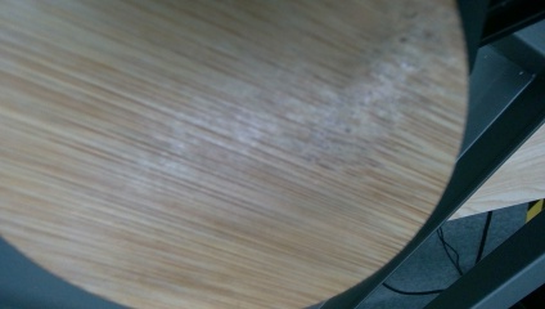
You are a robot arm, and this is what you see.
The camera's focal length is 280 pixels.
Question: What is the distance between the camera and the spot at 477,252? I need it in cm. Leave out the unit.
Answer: 126.5

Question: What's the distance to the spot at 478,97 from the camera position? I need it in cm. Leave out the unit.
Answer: 12.5

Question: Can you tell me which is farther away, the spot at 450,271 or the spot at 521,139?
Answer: spot at 450,271

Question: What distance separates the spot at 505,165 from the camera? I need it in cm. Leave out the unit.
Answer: 28.3

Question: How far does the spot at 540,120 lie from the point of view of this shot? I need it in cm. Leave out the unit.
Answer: 11.3

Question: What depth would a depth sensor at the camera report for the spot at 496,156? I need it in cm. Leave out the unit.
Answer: 12.4

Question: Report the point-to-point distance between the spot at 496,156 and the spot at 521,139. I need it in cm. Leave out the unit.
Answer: 1.1

